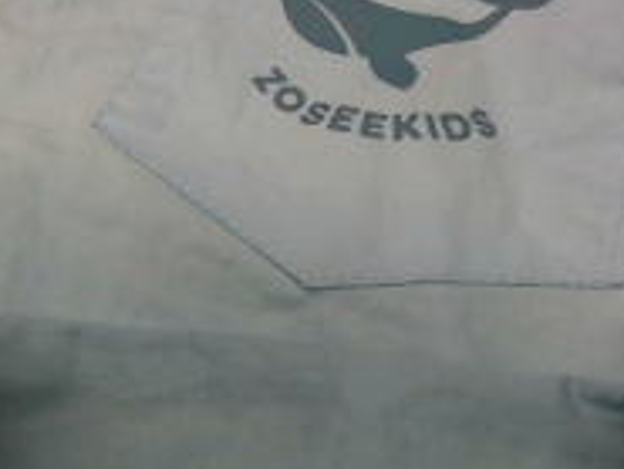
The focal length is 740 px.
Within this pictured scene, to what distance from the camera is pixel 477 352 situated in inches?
4.07

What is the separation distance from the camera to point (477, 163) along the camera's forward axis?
0.397 feet

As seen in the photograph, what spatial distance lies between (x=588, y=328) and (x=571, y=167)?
1.13 inches

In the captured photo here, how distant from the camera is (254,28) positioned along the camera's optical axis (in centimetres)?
13.4

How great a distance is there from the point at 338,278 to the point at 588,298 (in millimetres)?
36

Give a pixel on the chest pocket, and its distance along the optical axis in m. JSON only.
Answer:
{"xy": [386, 106], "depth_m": 0.126}

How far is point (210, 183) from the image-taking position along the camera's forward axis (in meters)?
0.115

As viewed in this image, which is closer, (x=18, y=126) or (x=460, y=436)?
(x=460, y=436)

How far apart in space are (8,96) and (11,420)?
0.057m

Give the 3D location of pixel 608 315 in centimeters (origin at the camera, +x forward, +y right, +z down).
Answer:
(10.8, 4.2, 1.2)

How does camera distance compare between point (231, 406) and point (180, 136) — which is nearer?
point (231, 406)

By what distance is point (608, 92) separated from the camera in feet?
0.430

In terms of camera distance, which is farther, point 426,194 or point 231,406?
point 426,194

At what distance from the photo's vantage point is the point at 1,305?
0.102 metres

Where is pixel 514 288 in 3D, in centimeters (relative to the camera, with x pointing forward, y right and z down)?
(10.9, 2.9, 0.8)

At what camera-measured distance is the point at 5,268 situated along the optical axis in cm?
10.5

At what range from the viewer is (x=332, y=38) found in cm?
13.4

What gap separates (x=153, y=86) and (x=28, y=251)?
37 millimetres
